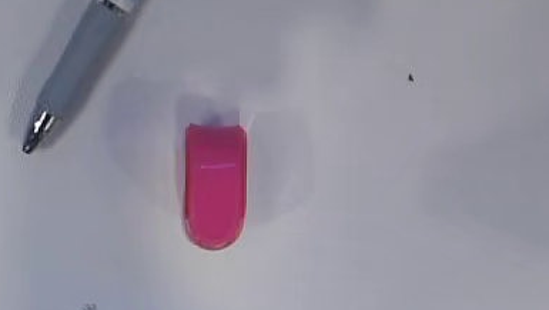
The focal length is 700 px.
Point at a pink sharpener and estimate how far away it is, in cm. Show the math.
Location: (216, 150)
Opposite edges: (214, 249), (216, 128)
Apparent size = sqrt((216 - 214)^2 + (249 - 128)^2) = 121 px
Actual size: about 3.8 cm
Depth = focal length * actual size / apparent size = 700 * 3.8 / 121 = 22.0 cm
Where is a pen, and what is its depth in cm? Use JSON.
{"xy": [106, 19], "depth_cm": 22.0}
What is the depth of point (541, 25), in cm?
23.2
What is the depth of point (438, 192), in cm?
24.7
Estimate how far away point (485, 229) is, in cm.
25.0
